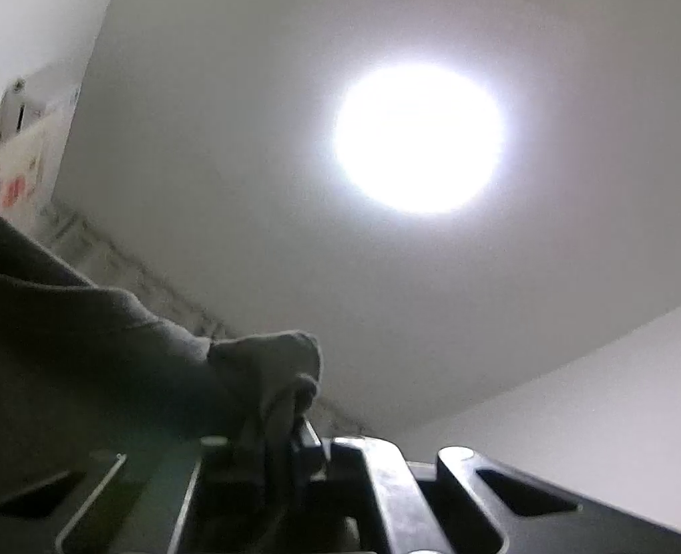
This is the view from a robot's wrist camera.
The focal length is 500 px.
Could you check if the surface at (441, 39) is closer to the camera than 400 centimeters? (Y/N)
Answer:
Y
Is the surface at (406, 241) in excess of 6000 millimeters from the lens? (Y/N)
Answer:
N
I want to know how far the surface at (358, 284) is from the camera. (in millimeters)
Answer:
approx. 2538 millimeters
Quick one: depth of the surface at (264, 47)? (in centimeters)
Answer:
approx. 181.4 centimeters
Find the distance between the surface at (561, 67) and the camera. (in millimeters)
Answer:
approx. 1495 millimeters
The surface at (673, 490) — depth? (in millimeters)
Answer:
approx. 1393 millimeters
